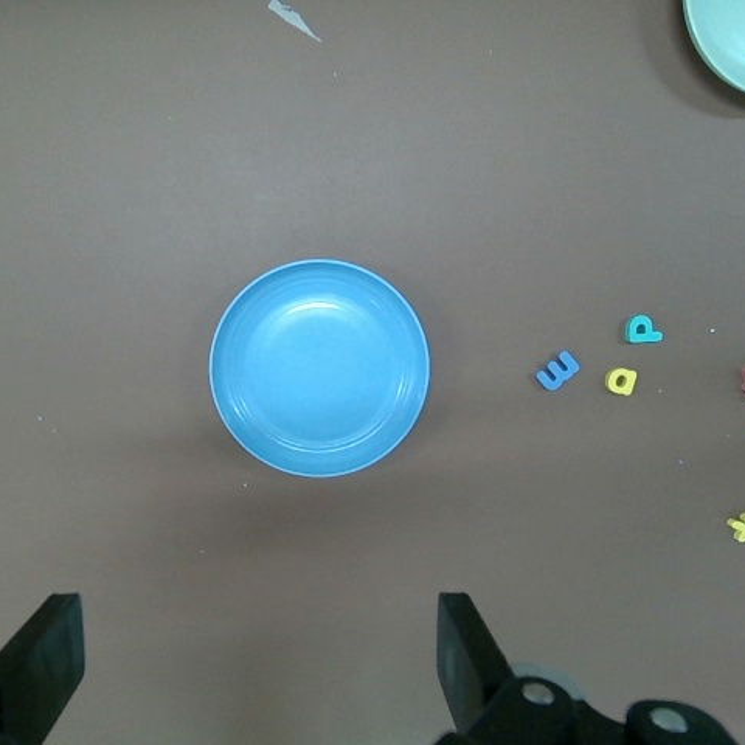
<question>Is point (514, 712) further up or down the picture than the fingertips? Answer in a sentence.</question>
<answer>Point (514, 712) is further down in the picture.</answer>
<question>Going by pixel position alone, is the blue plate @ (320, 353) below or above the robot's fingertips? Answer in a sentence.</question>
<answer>In the photo, the blue plate @ (320, 353) is above the robot's fingertips.</answer>
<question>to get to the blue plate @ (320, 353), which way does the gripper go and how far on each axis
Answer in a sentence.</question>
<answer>The fingertips need to go 29 mm to the right, 52 mm up and 397 mm forward.</answer>
